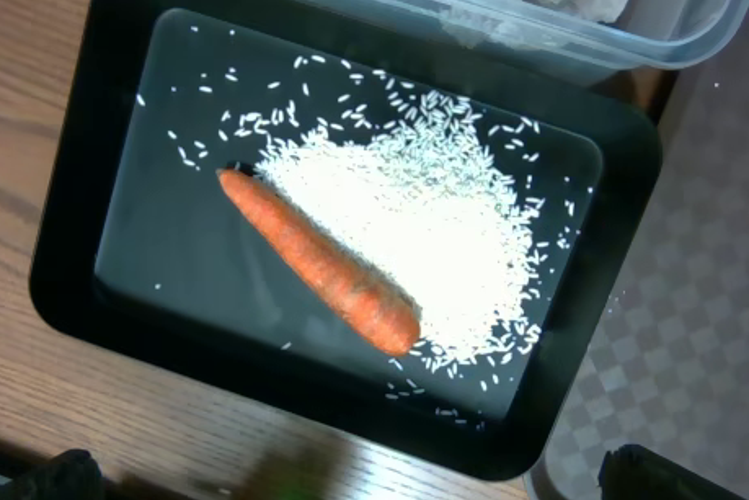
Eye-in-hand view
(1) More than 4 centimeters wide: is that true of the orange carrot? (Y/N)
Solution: N
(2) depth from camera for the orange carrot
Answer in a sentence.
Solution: From the viewpoint of this photo, the orange carrot is 26.8 centimeters away.
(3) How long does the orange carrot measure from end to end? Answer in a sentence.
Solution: At its longest, the orange carrot measures roughly 13.4 centimeters.
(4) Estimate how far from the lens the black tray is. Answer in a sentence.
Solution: The estimated depth of the black tray from the camera is 30.3 centimeters.
